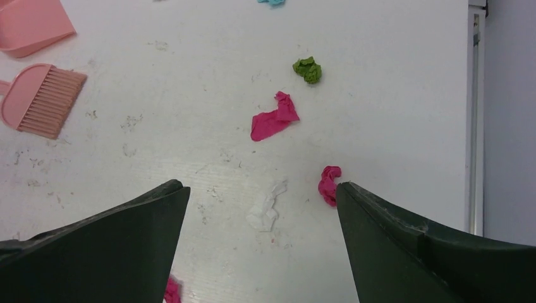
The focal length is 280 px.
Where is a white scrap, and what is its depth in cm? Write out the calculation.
Position in the image: (265, 209)
Opposite edges: (256, 229), (278, 182)
Size in the image = sqrt((278 - 256)**2 + (229 - 182)**2) = 52 px
True size ~ 7.2 cm
Depth = focal length * true size / size in the image = 280 * 7.2 / 52 = 38.8 cm
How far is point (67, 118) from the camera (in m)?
0.441
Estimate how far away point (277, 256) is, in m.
0.376
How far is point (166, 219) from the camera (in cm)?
11.6
